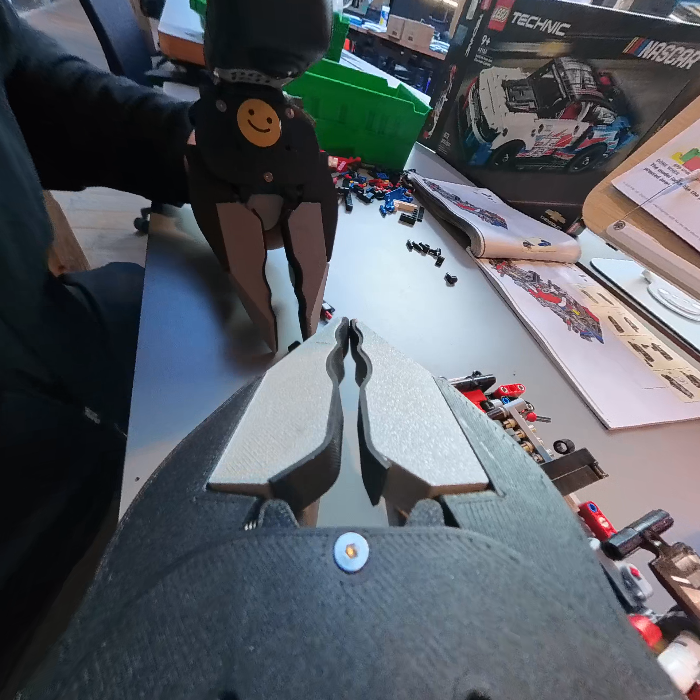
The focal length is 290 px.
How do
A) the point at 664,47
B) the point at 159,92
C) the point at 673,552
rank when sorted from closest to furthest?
the point at 673,552 → the point at 159,92 → the point at 664,47

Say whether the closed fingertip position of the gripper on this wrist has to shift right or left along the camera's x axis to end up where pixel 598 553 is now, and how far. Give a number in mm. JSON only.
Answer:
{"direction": "right", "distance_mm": 137}

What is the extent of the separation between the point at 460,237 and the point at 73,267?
114.3 cm

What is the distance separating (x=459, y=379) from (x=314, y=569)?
0.598ft

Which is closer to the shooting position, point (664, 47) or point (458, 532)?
point (458, 532)

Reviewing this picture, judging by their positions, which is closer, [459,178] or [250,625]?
[250,625]

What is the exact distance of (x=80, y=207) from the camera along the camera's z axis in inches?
53.29

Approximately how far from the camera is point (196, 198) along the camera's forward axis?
17.5 centimetres

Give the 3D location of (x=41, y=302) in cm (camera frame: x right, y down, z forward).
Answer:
(-20.9, -3.2, 19.9)

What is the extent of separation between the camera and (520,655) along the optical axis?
40mm

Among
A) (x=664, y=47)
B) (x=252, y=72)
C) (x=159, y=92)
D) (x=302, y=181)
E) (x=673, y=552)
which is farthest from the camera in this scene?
(x=664, y=47)

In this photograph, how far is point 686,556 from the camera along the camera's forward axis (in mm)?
114

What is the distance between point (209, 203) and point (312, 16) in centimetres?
10.5

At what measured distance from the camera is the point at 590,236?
1.895 feet

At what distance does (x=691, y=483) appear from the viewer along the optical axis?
0.753 feet

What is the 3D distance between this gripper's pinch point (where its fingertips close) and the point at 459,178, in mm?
646

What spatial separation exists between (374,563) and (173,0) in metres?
1.386

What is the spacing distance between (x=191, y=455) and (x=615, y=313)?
49.6 cm

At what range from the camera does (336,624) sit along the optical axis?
0.042 meters

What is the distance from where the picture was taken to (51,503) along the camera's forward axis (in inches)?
7.17

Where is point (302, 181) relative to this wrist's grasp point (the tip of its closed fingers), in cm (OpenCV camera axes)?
(-3.1, -9.7, 4.0)

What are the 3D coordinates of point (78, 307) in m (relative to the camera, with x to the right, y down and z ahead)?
(-0.227, -0.036, 0.246)

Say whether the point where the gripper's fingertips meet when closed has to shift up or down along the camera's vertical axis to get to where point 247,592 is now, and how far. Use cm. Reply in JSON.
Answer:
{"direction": "down", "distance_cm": 5.1}

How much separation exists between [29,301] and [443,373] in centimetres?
29.3

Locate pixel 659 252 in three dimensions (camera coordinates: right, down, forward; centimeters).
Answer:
(37.5, -11.8, 35.5)

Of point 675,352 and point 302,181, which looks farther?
point 675,352

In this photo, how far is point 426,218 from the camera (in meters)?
0.447
